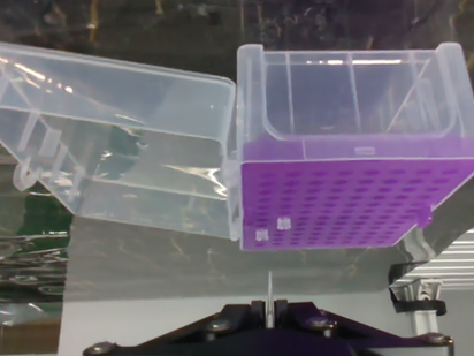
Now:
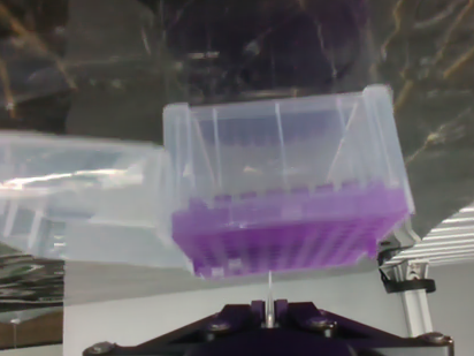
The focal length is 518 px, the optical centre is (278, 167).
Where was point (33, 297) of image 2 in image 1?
[40, 287]
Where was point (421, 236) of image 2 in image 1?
[439, 250]
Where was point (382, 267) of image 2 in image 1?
[392, 287]
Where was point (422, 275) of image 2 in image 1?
[434, 296]
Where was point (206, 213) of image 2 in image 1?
[278, 145]
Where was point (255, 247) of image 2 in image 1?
[313, 197]
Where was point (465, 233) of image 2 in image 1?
out of view
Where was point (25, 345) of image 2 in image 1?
[13, 351]
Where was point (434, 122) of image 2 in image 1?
out of view
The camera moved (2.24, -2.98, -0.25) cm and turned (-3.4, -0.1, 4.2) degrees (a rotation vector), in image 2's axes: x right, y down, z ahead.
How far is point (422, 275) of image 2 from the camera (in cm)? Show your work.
Same point in image 1: (434, 296)
Lens distortion: small
Without the rotation = (434, 296) rotated by (3.4, 0.1, -4.2) degrees = (441, 252)
Disparity in y = 252 - 275 = -23 px
Pixels from centre = 252 - 167 = 85 px
Depth = (focal length * move down - pixels from centre * move ahead) / disparity = (518 * (-2.98) - 85 * (-0.25)) / (-23) = (-1543.64 - (-21.25)) / (-23) = -1522.39 / (-23) = 66.2 cm
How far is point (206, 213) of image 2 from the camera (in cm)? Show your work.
Same point in image 1: (278, 145)
Lens distortion: small
Without the rotation = (278, 145) rotated by (3.4, 0.1, -4.2) degrees = (276, 114)
Disparity in y = 114 - 213 = -99 px
Pixels from centre = 114 - 167 = -53 px
Depth = (focal length * move down - pixels from centre * move ahead) / disparity = (518 * (-2.98) - (-53) * (-0.25)) / (-99) = (-1543.64 - 13.25) / (-99) = -1556.89 / (-99) = 15.7 cm
